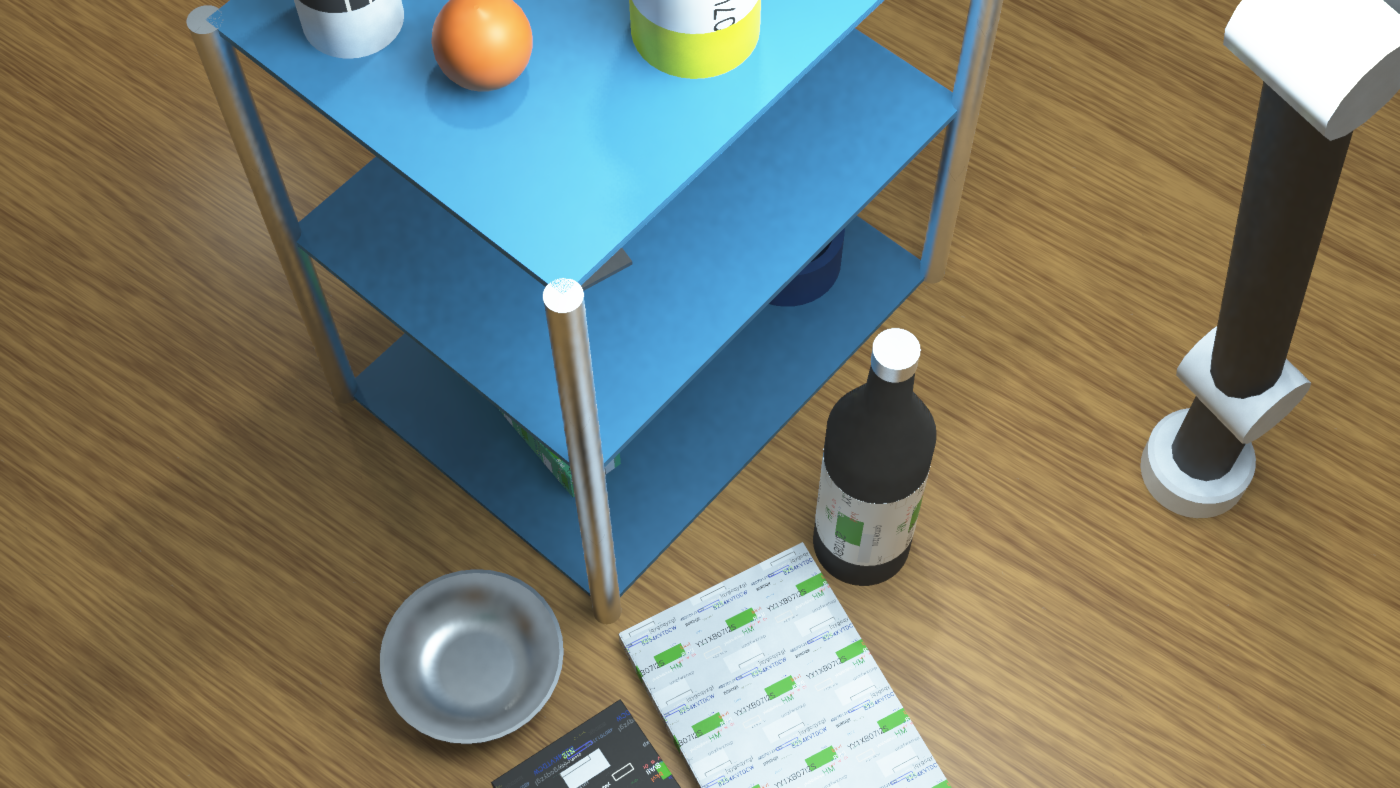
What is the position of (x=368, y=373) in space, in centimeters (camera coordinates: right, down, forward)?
(-27.1, -1.7, 146.3)

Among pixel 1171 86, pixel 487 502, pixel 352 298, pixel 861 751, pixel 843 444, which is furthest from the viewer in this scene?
pixel 1171 86

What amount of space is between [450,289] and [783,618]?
355 millimetres

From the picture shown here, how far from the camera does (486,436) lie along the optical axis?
4.709 ft

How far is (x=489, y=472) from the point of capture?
4.659 ft

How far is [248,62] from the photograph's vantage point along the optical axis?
1625 millimetres

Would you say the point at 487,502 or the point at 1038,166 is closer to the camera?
the point at 487,502

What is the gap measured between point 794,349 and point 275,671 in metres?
0.483

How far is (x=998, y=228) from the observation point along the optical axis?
5.036ft

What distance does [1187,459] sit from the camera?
4.488ft

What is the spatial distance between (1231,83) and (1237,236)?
602mm

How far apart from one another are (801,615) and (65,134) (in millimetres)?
790

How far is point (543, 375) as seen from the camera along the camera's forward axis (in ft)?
3.942

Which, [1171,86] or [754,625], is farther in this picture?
[1171,86]

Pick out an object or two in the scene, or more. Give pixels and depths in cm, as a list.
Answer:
- bowl (471, 656): 134.9 cm
- ball (482, 43): 98.5 cm

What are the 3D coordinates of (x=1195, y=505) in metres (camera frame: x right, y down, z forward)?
(0.382, 0.086, 1.382)

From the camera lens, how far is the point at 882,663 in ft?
4.426

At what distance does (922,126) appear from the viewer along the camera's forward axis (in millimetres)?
1298
